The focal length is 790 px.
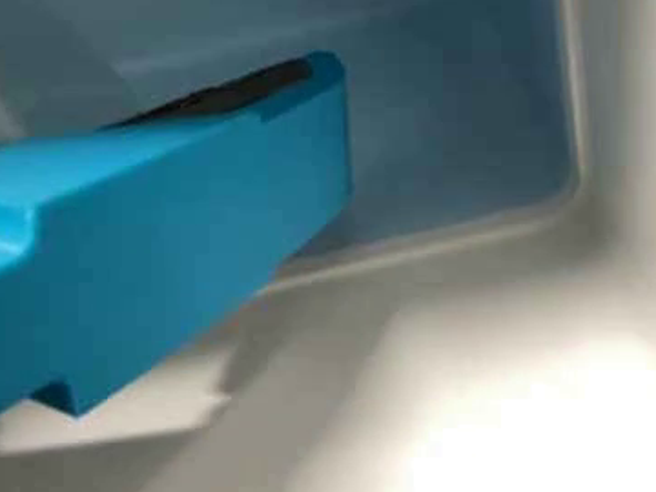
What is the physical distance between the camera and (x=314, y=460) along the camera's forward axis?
14.4 cm

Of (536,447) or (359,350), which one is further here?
(359,350)

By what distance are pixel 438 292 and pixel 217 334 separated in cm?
4.9

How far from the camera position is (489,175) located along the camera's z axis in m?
0.183

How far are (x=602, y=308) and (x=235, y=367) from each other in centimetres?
7.5

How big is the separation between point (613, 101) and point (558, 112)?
3.1 cm

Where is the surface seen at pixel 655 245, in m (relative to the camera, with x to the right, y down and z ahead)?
(0.056, 0.000, 0.132)

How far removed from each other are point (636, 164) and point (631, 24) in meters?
0.025

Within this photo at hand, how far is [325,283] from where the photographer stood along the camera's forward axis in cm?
17.9

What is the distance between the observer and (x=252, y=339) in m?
0.172

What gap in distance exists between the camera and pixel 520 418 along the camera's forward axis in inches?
5.45

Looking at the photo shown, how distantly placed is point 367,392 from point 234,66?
0.244 ft

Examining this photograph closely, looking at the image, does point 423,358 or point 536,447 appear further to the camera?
point 423,358

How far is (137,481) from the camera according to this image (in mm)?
151

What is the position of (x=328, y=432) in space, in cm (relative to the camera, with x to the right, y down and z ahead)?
(0.0, 3.4, 14.8)

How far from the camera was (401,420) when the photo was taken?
14.5cm

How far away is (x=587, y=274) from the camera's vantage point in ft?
0.521

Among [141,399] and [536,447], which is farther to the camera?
[141,399]

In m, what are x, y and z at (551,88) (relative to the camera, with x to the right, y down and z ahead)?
(0.048, -0.034, 0.168)

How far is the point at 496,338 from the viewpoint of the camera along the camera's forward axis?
0.504ft

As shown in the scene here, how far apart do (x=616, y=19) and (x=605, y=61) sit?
0.012 metres
